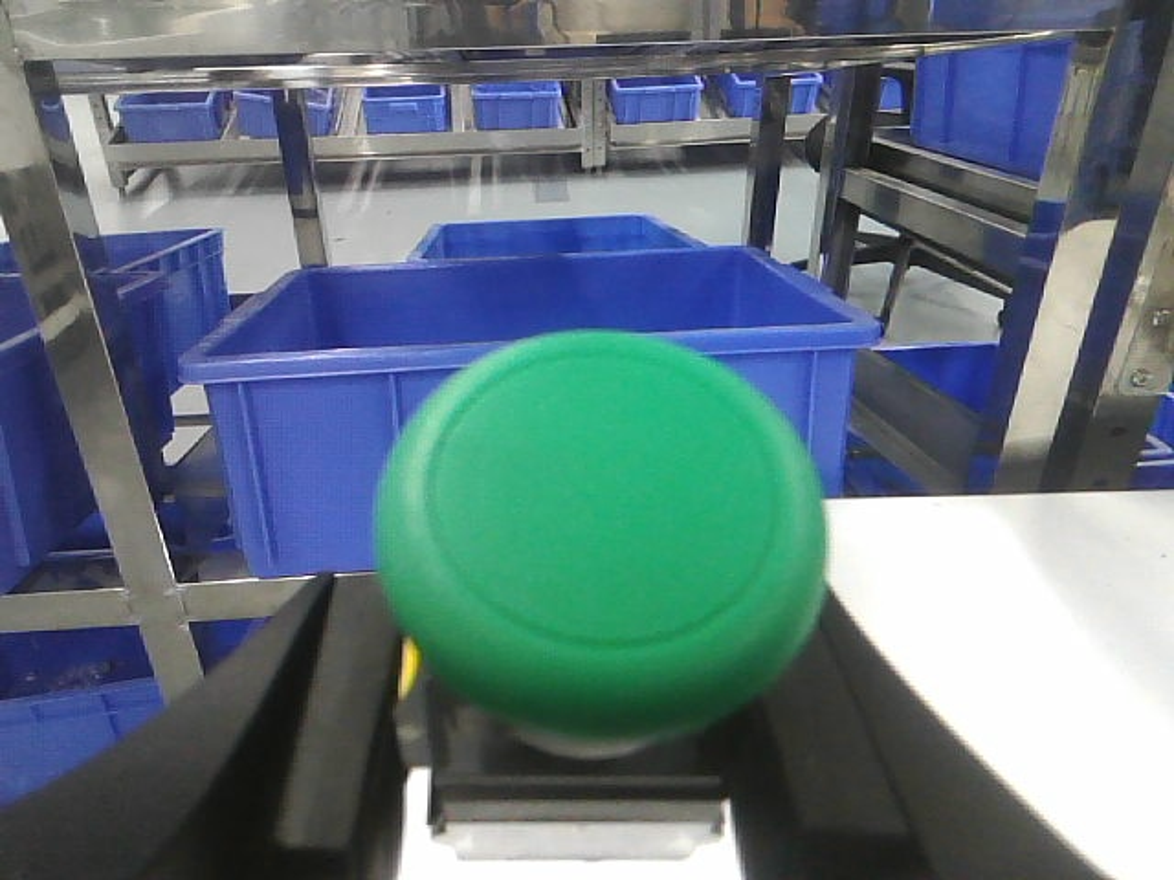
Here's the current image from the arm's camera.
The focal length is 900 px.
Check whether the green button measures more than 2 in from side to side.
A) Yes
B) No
B
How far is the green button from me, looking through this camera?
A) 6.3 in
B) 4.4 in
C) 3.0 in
C
